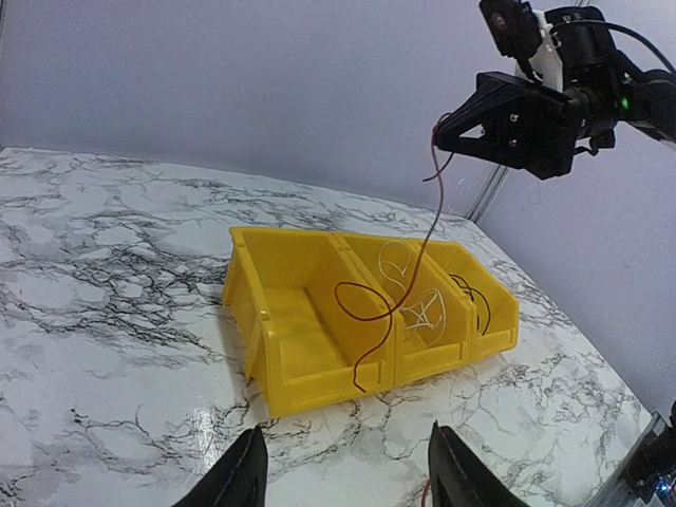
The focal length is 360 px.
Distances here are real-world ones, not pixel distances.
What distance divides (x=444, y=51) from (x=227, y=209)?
0.559 meters

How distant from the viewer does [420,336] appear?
1.418 feet

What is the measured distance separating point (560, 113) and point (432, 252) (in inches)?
11.92

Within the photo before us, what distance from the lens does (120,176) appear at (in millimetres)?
477

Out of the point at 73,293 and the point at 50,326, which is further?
the point at 73,293

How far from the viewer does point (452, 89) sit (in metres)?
0.726

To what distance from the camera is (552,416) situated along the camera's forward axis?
394mm

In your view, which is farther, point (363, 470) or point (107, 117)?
point (107, 117)

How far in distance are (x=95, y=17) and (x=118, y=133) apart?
0.216 metres

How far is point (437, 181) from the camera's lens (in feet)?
2.877

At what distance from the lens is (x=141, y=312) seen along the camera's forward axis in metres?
0.303

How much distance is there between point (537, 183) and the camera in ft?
2.743

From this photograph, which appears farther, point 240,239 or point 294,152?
point 294,152

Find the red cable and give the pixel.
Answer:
(367,308)

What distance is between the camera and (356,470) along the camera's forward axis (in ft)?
0.848

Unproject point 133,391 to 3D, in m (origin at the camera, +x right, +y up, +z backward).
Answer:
(-0.168, -0.104, -0.238)

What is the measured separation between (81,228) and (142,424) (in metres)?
0.269

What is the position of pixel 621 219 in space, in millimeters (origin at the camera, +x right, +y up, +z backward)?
(620, 93, -630)
